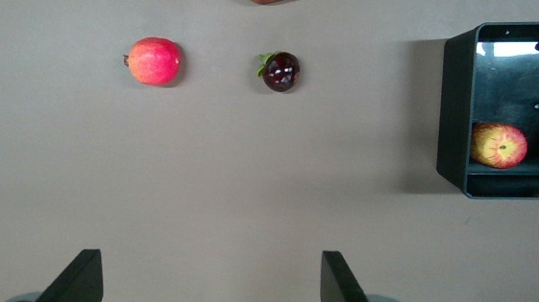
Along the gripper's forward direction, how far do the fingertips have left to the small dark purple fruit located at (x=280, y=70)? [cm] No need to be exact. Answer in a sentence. The forward offset of the small dark purple fruit located at (x=280, y=70) from the gripper's fingertips along the tool axis is 41cm.
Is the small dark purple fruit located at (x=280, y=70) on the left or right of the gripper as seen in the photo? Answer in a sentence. Measured against the claw, the small dark purple fruit located at (x=280, y=70) lies right.
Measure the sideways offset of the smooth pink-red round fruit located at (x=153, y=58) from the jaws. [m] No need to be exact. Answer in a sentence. The lateral move that lines the hand up with the smooth pink-red round fruit located at (x=153, y=58) is 0.11m left.
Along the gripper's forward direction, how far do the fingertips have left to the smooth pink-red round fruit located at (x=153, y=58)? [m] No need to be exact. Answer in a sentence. Measured along the approach axis, the fingertips are short of the smooth pink-red round fruit located at (x=153, y=58) by 0.40m.
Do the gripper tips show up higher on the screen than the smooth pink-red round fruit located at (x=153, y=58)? No.
